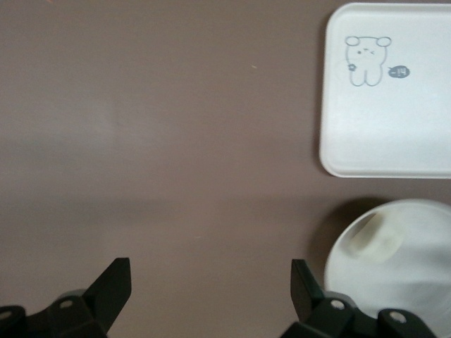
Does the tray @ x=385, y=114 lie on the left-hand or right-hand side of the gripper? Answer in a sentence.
That's right.
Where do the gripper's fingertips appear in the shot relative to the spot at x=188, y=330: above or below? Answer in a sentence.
The gripper's fingertips appear above the spot at x=188, y=330 in the shot.
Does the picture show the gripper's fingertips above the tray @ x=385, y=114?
No.
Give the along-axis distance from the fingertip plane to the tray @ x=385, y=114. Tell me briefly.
Approx. 20.1 cm.
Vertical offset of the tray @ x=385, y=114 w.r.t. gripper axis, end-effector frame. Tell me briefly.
12.0 cm up.
